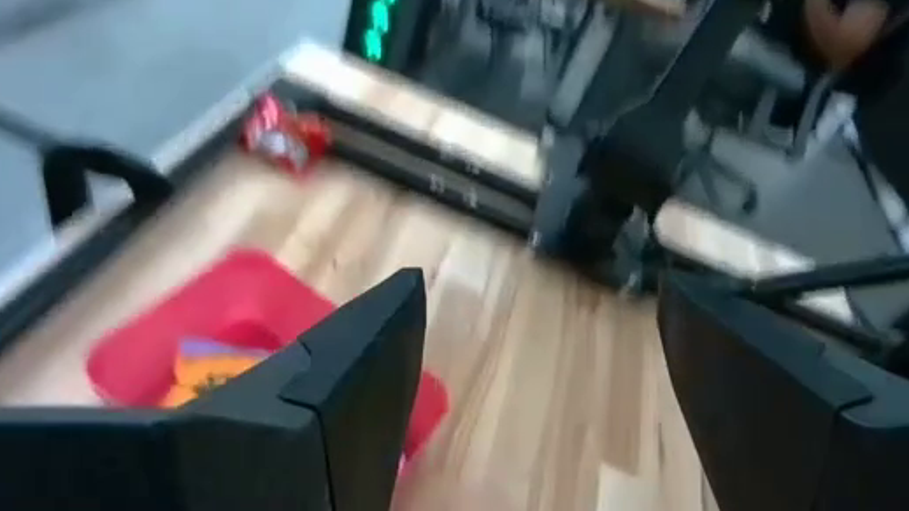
<question>Should the hand be moved left or right to match up with the pink bin at (236, 338)?</question>
<answer>Confirmed: left.</answer>
<question>How far does the hand have to reach forward to get level with the pink bin at (236, 338)?</question>
<answer>Looks like 10.1 in.</answer>
<question>In its own camera frame, must the tool tip rise or drop to point straight at the pink bin at (236, 338)?</question>
<answer>Down, in the image.</answer>
